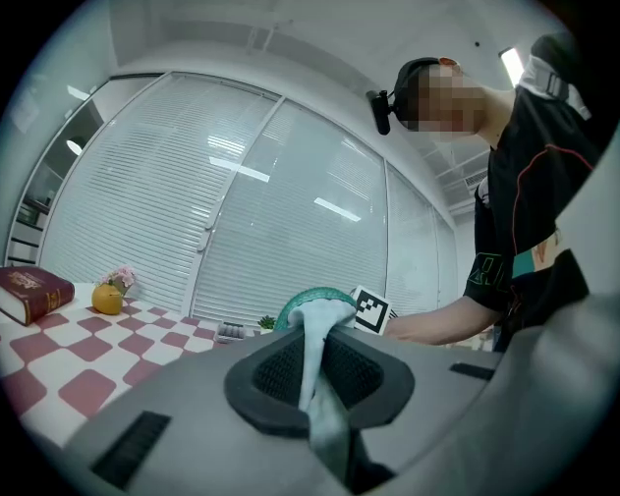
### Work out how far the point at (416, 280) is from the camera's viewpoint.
roughly 116.7 cm

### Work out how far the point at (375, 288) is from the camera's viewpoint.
roughly 91.5 cm

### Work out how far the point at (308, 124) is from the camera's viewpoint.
roughly 93.6 cm

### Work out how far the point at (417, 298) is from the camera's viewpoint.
roughly 114.0 cm

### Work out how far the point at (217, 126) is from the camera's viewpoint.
roughly 63.7 cm

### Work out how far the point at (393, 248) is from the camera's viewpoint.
roughly 106.4 cm

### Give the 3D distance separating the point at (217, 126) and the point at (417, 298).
roughly 197.5 cm

